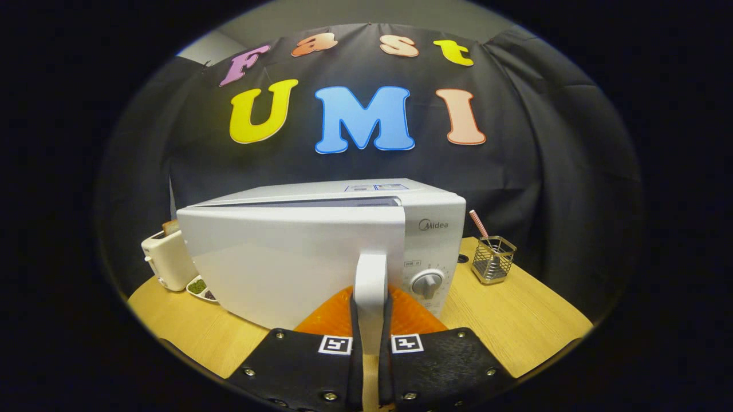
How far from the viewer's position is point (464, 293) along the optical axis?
0.322 m

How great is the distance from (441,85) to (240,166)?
2.825ft

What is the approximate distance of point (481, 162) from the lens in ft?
1.863

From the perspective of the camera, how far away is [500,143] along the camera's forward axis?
542 mm

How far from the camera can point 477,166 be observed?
571mm

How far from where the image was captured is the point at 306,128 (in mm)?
560

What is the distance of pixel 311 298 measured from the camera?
5.84 inches

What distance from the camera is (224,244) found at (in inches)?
5.96

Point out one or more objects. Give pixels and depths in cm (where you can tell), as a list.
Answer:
- wire holder [493, 259]
- microwave [320, 252]: 13.7 cm
- control knob [427, 283]: 19.1 cm
- wooden worktop [515, 320]
- toaster [166, 260]
- striped straw [479, 224]: 38.6 cm

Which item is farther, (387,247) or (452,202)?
(452,202)

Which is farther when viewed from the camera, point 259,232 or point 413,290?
point 413,290

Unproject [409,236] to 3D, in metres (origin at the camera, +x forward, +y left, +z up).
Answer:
(0.179, -0.037, -0.025)

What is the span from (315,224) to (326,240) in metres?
0.015

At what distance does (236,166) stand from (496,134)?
3.303 ft

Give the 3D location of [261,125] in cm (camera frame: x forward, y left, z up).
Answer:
(53.8, 41.1, 37.6)

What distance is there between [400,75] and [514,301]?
2.912 feet

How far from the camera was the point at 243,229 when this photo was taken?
14.4cm

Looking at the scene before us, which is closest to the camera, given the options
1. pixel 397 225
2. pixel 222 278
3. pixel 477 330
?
pixel 397 225
